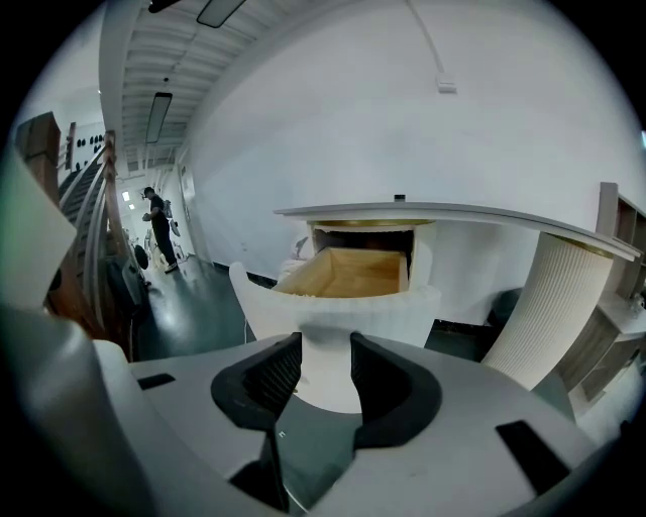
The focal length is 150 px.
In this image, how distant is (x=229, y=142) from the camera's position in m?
1.132

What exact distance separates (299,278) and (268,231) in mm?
1057

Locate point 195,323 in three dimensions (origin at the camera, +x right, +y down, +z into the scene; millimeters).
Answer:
(-1149, 582, 1056)

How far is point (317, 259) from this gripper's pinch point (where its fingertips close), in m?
0.255

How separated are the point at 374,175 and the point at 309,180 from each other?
40.1 centimetres

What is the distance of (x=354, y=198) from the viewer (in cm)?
77.6

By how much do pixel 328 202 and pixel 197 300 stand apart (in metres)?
1.733

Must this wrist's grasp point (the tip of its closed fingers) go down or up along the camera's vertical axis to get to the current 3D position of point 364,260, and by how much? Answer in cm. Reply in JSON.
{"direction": "up", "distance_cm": 4.9}

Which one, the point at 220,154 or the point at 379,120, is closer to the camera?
the point at 379,120

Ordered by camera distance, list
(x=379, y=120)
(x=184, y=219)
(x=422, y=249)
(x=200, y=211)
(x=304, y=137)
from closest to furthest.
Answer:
(x=422, y=249)
(x=379, y=120)
(x=304, y=137)
(x=200, y=211)
(x=184, y=219)

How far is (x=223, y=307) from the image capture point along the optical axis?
1238mm

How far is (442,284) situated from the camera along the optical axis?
68.3cm

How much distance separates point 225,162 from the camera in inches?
48.91

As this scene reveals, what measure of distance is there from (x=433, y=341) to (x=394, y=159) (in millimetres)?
1008

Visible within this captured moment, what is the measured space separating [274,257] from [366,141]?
1095 mm

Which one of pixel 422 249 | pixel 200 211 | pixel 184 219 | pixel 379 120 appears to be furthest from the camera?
pixel 184 219

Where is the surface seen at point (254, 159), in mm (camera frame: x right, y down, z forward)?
(-558, -806, 1039)

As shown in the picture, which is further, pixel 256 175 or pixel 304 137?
pixel 256 175

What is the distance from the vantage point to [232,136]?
108.8cm

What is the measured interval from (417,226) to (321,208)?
7.80 inches

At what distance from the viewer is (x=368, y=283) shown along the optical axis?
331 millimetres

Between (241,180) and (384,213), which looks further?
(241,180)

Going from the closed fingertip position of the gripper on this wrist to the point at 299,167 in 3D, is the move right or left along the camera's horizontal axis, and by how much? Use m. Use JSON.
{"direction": "left", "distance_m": 0.150}

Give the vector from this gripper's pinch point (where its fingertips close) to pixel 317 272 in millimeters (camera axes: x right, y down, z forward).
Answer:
(-7, -23, 224)

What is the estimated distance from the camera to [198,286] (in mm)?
1662

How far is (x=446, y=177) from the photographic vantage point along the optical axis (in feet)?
1.707

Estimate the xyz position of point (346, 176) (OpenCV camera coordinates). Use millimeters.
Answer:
(123, -444, 755)
